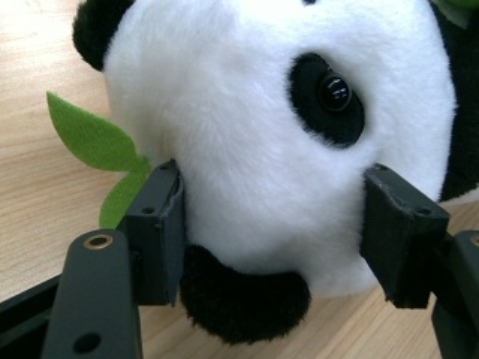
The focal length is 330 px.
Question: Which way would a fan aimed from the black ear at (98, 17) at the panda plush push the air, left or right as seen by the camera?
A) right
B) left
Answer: A)

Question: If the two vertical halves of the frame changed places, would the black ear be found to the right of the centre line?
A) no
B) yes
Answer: B)

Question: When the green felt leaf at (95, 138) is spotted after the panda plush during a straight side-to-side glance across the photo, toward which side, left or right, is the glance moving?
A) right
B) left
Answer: B)

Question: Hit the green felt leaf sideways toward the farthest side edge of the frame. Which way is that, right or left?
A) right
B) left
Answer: A)

